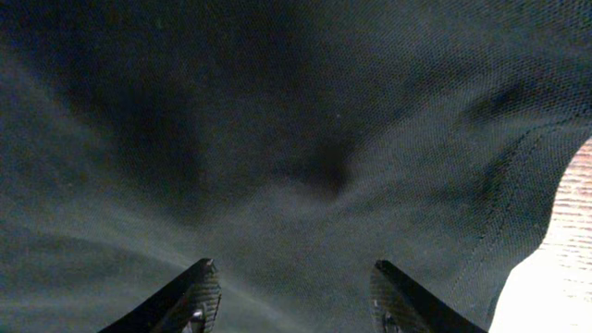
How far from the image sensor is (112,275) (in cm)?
15.7

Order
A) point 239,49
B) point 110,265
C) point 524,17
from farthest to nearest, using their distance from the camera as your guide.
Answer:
point 110,265 → point 239,49 → point 524,17

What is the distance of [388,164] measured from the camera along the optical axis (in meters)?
0.110

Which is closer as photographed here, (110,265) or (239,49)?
(239,49)

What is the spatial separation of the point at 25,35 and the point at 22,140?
43 millimetres

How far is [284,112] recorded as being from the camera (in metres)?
0.109

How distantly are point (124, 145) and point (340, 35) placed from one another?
94 millimetres

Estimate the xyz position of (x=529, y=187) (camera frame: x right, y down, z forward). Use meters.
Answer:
(0.083, 0.008, 0.105)

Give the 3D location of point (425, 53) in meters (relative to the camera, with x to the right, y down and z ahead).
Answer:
(0.040, -0.034, 0.090)

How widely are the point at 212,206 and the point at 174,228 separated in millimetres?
22

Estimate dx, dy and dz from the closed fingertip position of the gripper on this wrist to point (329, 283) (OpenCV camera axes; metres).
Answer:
(0.017, 0.020, 0.045)

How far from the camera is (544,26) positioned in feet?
0.261

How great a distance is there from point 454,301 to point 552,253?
1.69 inches

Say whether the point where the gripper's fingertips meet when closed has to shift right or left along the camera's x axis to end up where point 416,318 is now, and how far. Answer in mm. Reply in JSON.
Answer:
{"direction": "right", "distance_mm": 27}

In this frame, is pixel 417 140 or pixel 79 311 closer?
pixel 417 140

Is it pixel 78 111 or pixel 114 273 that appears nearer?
pixel 78 111

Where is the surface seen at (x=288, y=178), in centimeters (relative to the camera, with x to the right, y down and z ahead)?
(-0.2, 0.5, 11.8)

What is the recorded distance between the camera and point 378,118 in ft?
0.336

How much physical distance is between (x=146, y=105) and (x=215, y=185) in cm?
4.1

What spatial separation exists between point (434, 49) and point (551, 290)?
4.60 inches

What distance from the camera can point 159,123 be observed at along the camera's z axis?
0.384ft

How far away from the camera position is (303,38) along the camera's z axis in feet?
0.314

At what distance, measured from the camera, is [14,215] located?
5.47 inches

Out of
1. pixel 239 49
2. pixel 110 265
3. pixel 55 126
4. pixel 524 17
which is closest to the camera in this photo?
pixel 524 17

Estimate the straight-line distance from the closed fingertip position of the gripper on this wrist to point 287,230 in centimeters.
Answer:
3.6

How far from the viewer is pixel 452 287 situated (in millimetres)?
130

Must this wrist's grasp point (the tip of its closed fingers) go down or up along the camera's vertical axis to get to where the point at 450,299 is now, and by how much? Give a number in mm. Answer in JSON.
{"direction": "down", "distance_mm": 25}
